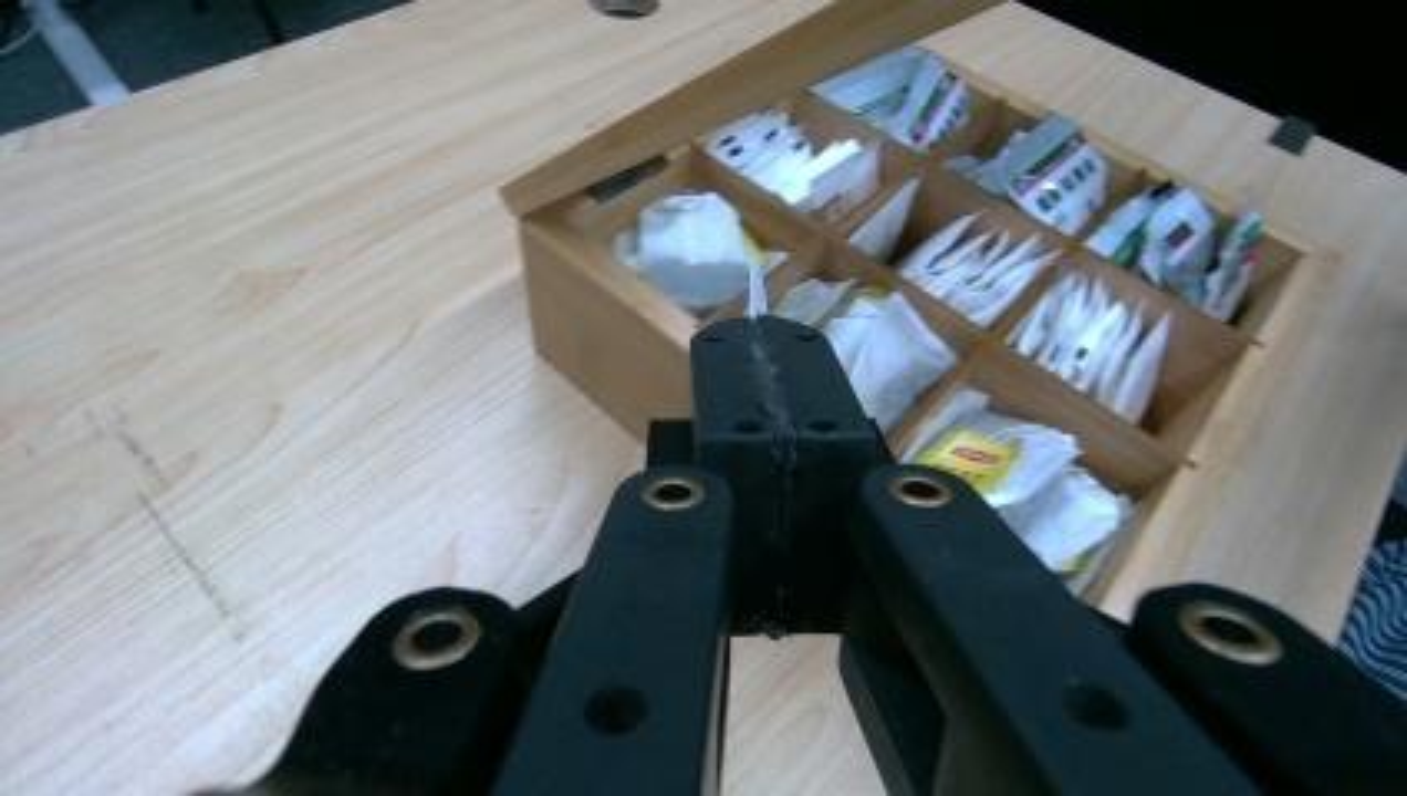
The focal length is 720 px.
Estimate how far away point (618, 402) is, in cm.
27.9
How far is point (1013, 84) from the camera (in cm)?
48.5
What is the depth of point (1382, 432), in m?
0.328
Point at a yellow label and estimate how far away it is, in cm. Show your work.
Position in the image: (973, 456)
Opposite edges: (943, 438), (1009, 469)
Span in the image = √((1009 − 943)² + (469 − 438)²) = 73 px
Actual span ≈ 2.3 cm
Depth = focal length × actual span / span in the image = 720 × 2.3 / 73 = 22.7 cm
